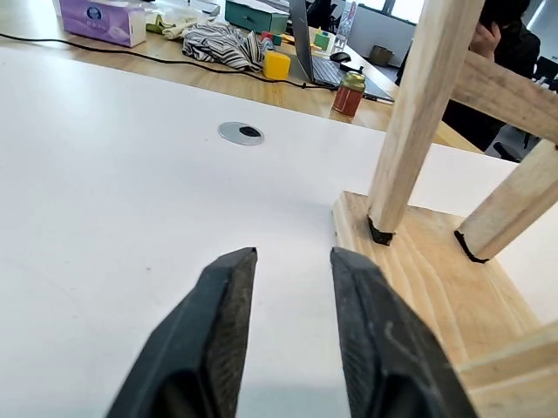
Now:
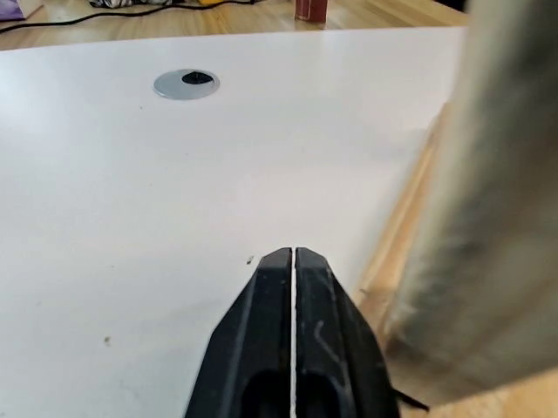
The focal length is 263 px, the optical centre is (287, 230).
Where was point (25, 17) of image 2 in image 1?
[131, 47]
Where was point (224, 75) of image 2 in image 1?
[269, 135]
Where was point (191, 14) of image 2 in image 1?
[255, 83]
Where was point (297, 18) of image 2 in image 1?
[333, 109]
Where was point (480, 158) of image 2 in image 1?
moved
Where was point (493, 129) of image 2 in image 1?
moved
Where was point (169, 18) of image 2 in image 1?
[239, 81]
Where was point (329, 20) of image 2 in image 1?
[357, 117]
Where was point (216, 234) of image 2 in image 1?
[236, 236]
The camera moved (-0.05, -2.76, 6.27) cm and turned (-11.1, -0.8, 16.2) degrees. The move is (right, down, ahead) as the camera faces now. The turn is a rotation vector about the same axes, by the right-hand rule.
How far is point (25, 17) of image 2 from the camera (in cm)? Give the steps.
Same point in image 1: (131, 47)
Lens distortion: too large to triangulate
Estimated depth ≈ 41.0 cm
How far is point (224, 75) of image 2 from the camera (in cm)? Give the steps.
Same point in image 1: (269, 135)
Lens distortion: small
Corrected for the turn = (269, 135) rotated by (11.1, 0.8, -16.2) degrees = (235, 83)
Shift in x = 235 - 224 = 11 px
Pixels from centre = 235 - 287 = -52 px
Depth = (focal length · move right - pixels from centre · move ahead) / shift = (263 · (-0.05) - (-52) · 6.27) / 11 = (-13.15 - (-326.04)) / 11 = 312.89 / 11 = 28.4 cm
